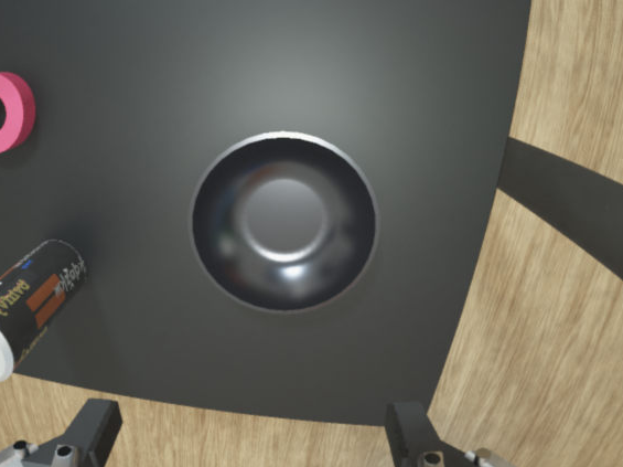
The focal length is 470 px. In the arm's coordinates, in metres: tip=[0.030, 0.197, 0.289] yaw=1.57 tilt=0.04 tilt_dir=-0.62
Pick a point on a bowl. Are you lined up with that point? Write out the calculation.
Bowl: pixel (283, 223)
Spot straight below the gripper: (277, 210)
Offset right in the image ≈ 0.005 m
Offset up in the image ≈ -0.010 m
Image right, in the arm's axes = (cos(yaw), sin(yaw)) = (cos(1.57), sin(1.57)) = (0.001, 1.000)
Image up, in the arm's axes = (-sin(yaw), cos(yaw)) = (-1.000, 0.001)
Move = offset right × image right + offset up × image up = 0.005 × (0.001, 1.000) + (-0.010) × (-1.000, 0.001) = (0.010, 0.005) m
New position = tip + move = (0.030, 0.197) + (0.010, 0.005) = (0.040, 0.202) m
Length of the move = √(0.010² + 0.005²) = 0.011 m
Lined up (within 0.02 m)? 0.011 < 0.02, so yes
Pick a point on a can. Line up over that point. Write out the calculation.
Can: pixel (17, 310)
Spot straight below the gripper: (277, 210)
Offset right in the image ≈ -0.167 m
Offset up in the image ≈ -0.033 m
Image right, in the arm's axes = (cos(yaw), sin(yaw)) = (cos(1.57), sin(1.57)) = (0.001, 1.000)
Image up, in the arm's axes = (-sin(yaw), cos(yaw)) = (-1.000, 0.001)
Move = offset right × image right + offset up × image up = -0.167 × (0.001, 1.000) + (-0.033) × (-1.000, 0.001) = (0.033, -0.167) m
New position = tip + move = (0.030, 0.197) + (0.033, -0.167) = (0.063, 0.030) m
Length of the move = √(0.033² + (-0.167)²) = 0.170 m
Lined up before the move (within 0.02 m)? 0.170 ≥ 0.02, so no
